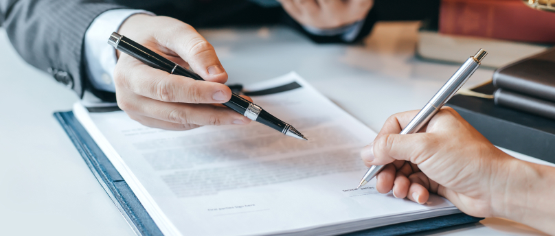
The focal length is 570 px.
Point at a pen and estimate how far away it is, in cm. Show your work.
Location: (185, 72)
Edges: (110, 36), (307, 139)
Apparent size = √((307 − 110)² + (139 − 36)²) = 222 px
Actual size ≈ 15.1 cm
Distance = focal length × actual size ÷ apparent size = 570 × 15.1 ÷ 222 = 38.8 cm
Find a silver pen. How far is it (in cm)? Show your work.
Location: (435, 103)
Edges: (356, 187), (484, 51)
Apparent size = √((484 − 356)² + (187 − 51)²) = 187 px
Actual size ≈ 11.4 cm
Distance = focal length × actual size ÷ apparent size = 570 × 11.4 ÷ 187 = 34.7 cm
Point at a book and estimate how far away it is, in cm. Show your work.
Location: (471, 45)
Edges: (416, 45), (549, 46)
Apparent size = √((549 − 416)² + (46 − 45)²) = 133 px
Actual size ≈ 14.6 cm
Distance = focal length × actual size ÷ apparent size = 570 × 14.6 ÷ 133 = 62.6 cm
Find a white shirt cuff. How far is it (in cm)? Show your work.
Location: (102, 48)
Edges: (94, 86), (115, 9)
Apparent size = √((115 − 94)² + (86 − 9)²) = 80 px
Actual size ≈ 7.0 cm
Distance = focal length × actual size ÷ apparent size = 570 × 7.0 ÷ 80 = 49.9 cm
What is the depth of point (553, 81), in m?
0.416
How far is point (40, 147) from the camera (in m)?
0.441
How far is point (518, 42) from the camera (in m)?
0.606
